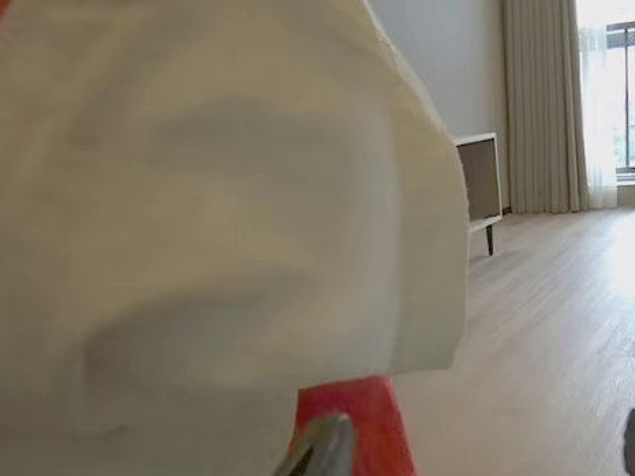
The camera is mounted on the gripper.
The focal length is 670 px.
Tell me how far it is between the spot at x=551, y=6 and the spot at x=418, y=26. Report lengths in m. 0.92
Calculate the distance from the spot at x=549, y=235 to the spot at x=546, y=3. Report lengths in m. 1.27
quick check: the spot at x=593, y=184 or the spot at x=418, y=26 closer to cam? spot at x=418, y=26
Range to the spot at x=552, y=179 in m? 3.55
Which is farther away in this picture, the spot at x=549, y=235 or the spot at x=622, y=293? spot at x=549, y=235
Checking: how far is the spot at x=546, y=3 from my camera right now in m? 3.42
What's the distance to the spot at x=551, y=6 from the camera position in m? 3.41
